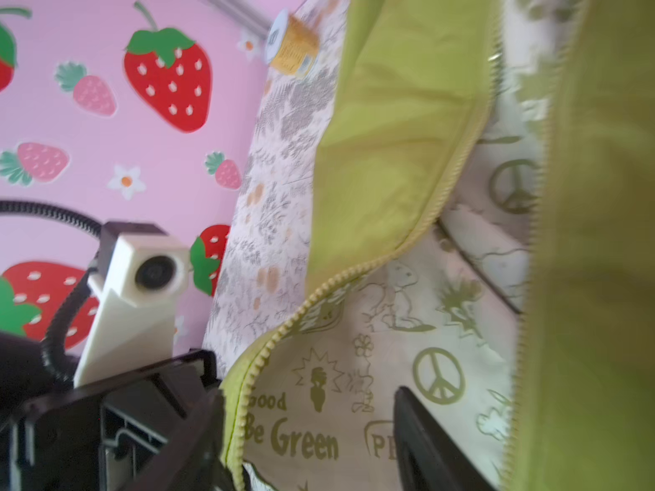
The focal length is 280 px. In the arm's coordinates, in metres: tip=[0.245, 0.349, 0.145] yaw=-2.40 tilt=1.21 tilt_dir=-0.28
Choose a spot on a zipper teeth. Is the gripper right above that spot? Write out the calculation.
Zipper teeth: at (578, 16)
Going straight down, the gripper lands at: (483, 400)
Offset right in the picture ≈ 0.104 m
Offset up in the picture ≈ 0.153 m
Picture right, in the arm's axes = (cos(yaw), sin(yaw)) = (cos(-2.40), sin(-2.40)) = (-0.737, -0.675)
Picture up, in the arm's axes = (-sin(yaw), cos(yaw)) = (0.675, -0.737)
Move = offset right × picture right + offset up × picture up = 0.104 × (-0.737, -0.675) + 0.153 × (0.675, -0.737) = (0.027, -0.183) m
Goal = tip + move = (0.245, 0.349) + (0.027, -0.183) = (0.272, 0.166) m
Length of the move = √(0.027² + (-0.183)²) = 0.185 m
Lined up (within 0.02 m)? 0.185 ≥ 0.02, so no
